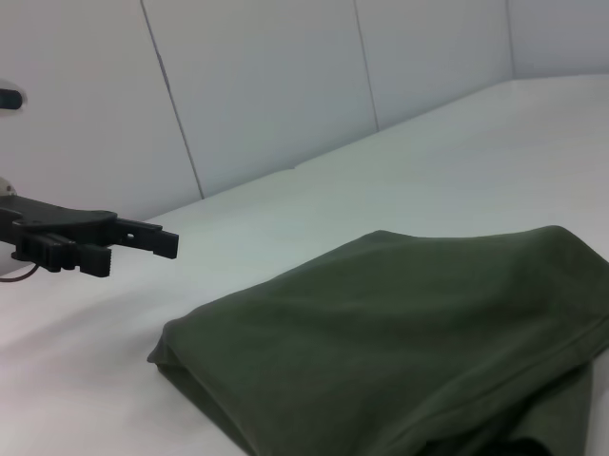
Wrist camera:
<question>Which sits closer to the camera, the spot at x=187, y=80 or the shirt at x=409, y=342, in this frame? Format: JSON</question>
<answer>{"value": "shirt at x=409, y=342"}</answer>
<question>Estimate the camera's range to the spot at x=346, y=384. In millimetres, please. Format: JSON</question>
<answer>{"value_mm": 356}</answer>
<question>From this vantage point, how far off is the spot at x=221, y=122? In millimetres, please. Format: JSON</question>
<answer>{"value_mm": 963}</answer>
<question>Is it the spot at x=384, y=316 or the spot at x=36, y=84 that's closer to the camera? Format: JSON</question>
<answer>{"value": "spot at x=384, y=316"}</answer>
